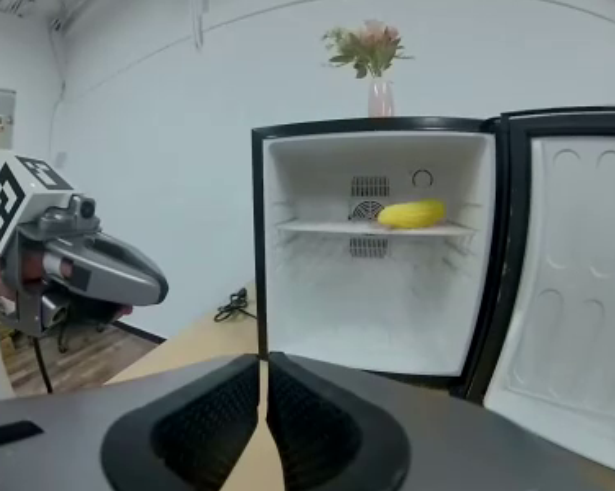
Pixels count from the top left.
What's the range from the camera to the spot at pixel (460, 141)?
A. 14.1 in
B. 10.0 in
A. 14.1 in
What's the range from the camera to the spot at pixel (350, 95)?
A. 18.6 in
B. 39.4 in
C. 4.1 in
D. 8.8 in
B. 39.4 in
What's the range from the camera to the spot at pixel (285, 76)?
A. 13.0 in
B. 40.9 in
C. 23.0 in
B. 40.9 in
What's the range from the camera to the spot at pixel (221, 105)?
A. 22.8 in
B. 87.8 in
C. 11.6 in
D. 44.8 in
D. 44.8 in
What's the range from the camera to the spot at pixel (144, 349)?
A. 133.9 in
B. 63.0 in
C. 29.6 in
B. 63.0 in
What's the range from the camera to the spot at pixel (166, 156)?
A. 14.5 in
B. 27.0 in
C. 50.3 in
C. 50.3 in
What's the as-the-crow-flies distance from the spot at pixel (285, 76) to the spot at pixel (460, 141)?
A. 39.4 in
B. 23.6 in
A. 39.4 in
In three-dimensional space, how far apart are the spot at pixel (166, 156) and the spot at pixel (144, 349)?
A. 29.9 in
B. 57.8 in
B. 57.8 in
